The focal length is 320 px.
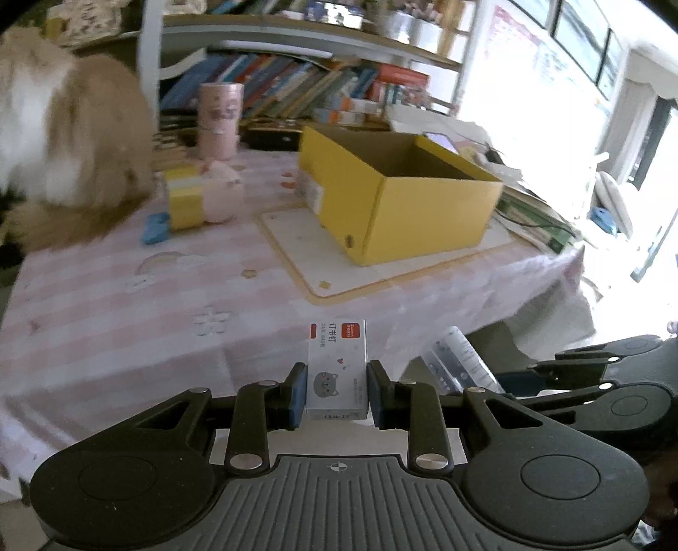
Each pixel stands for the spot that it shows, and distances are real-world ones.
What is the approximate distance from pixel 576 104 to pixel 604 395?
2901 millimetres

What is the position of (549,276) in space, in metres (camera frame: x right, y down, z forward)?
(0.512, -0.040, 0.660)

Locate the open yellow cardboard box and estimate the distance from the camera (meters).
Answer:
[407,199], 0.340 meters

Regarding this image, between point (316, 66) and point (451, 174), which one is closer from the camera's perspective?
point (451, 174)

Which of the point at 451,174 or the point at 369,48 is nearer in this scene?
the point at 451,174

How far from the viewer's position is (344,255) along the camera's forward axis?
0.40 metres

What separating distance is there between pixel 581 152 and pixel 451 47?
2.37m

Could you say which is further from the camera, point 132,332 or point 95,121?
point 95,121

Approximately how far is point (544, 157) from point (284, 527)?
97.81 inches

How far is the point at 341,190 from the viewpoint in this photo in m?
0.38

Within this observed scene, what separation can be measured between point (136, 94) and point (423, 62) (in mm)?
979

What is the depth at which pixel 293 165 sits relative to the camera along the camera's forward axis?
1.995 feet

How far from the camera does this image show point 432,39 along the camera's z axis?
0.71m

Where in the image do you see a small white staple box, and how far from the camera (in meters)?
(337, 369), 0.149 meters

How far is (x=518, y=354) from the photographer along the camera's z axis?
41.26 inches

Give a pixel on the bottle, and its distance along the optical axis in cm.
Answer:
(462, 360), 19.0 cm

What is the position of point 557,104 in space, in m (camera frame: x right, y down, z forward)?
(1.563, -1.364, 1.595)

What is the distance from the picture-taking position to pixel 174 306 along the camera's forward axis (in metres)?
0.29

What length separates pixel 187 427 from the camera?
70mm

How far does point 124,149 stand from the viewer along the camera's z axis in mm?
335
